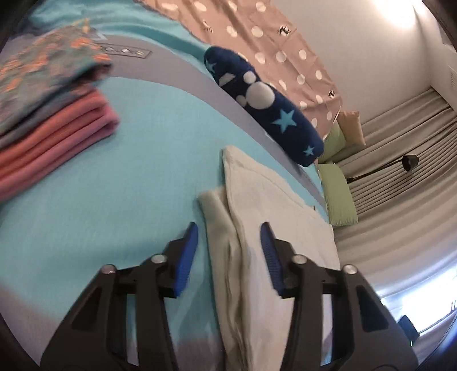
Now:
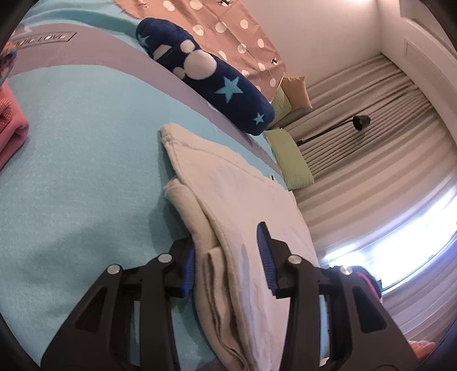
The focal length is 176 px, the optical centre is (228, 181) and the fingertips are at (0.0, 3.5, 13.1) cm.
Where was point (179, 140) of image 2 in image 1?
[236, 160]
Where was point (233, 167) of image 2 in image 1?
[277, 190]
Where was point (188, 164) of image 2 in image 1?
[238, 180]
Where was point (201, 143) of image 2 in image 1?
[254, 166]
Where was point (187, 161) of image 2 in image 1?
[238, 178]
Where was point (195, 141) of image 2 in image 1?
[250, 163]
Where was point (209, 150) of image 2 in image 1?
[259, 174]
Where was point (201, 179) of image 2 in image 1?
[244, 194]
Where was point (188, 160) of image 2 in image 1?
[239, 177]
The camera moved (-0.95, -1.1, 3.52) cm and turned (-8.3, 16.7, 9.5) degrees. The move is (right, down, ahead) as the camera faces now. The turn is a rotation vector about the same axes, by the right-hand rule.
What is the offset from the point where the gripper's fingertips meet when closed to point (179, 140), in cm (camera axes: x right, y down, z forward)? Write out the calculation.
In image 1: (236, 160)
Lens distortion: small
Without the rotation = (236, 160) rotated by (8.3, -16.7, -9.5) degrees = (177, 136)
Disparity in y = 136 - 140 = -4 px, too small to triangulate
Estimated depth ≈ 14.4 cm
Right of the camera ≈ -4.2 cm
Down from the camera ≈ -3.5 cm
From the fingertips = (right, down, depth) - fingertips = (-4.2, -3.5, 14.4) - (0.0, 3.5, 13.1) = (-4.2, -7.0, 1.3) cm
Between the fingers? no
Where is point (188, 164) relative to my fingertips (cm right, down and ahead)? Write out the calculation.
In image 1: (238, 180)
Lens distortion: small
Without the rotation = (238, 180) rotated by (8.3, -16.7, -9.5) degrees = (183, 157)
Disparity in y = 157 - 164 = -7 px, too small to triangulate
Estimated depth ≈ 13.6 cm
Right of the camera = (x - centre x) × depth / focal length = (188 - 228) × 13.6 / 176 = -3.1 cm
Down from the camera = (y - centre y) × depth / focal length = (164 - 181) × 13.6 / 176 = -1.3 cm
From the fingertips = (right, down, depth) - fingertips = (-3.1, -1.3, 13.6) - (0.0, 3.5, 13.1) = (-3.1, -4.8, 0.5) cm
Between the fingers? no
